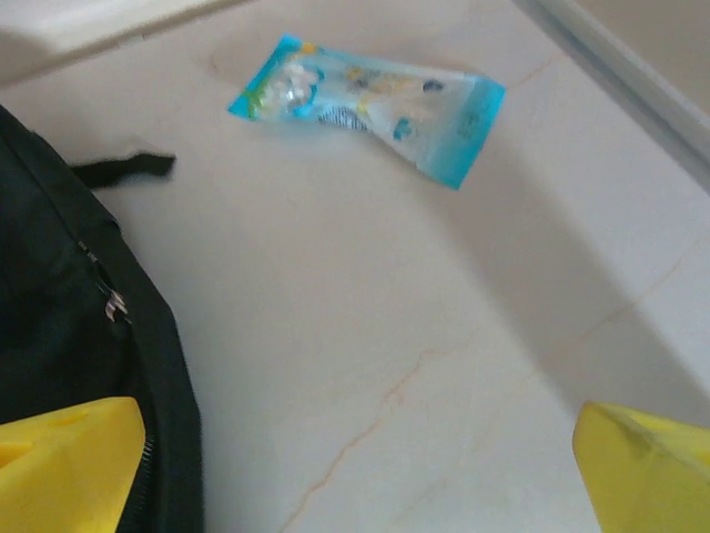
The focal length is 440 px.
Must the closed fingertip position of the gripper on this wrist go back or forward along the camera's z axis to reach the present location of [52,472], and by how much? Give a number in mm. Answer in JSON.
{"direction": "back", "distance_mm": 25}

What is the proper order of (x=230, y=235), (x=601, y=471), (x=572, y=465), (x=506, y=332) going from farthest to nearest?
(x=230, y=235)
(x=506, y=332)
(x=572, y=465)
(x=601, y=471)

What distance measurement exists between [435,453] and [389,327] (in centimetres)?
6.4

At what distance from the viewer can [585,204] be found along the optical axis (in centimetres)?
24.6

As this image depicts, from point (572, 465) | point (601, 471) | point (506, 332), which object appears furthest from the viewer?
point (506, 332)

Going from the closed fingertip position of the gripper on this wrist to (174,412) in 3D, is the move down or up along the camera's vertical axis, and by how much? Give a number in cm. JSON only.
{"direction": "down", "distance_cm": 2.3}

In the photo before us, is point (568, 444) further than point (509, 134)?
No

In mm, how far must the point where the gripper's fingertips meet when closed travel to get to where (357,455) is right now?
118

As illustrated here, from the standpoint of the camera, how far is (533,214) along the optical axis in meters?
0.247

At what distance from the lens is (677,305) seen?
0.211 m

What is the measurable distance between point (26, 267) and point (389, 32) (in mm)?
301

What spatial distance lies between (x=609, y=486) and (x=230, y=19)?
0.437 m

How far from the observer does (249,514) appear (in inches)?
7.62

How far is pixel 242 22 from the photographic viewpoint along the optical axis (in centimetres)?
38.6

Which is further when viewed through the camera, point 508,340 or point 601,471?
point 508,340

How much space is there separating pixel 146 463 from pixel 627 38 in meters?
0.444

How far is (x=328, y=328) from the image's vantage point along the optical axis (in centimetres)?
23.2

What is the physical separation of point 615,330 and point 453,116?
0.520ft

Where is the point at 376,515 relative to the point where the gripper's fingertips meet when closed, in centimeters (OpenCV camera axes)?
(0.9, 7.4, 9.3)

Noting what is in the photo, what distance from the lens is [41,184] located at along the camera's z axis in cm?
21.5

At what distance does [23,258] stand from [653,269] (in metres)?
0.310

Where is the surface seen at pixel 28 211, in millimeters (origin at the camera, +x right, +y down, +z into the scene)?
(-158, -26, 210)

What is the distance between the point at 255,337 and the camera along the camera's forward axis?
0.235m

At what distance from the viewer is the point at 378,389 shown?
0.212 meters

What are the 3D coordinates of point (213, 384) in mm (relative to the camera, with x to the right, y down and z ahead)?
(-72, 62, 225)

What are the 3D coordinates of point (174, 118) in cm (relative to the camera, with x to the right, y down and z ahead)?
(-13.6, -11.3, 33.4)

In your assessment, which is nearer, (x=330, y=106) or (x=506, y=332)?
(x=506, y=332)
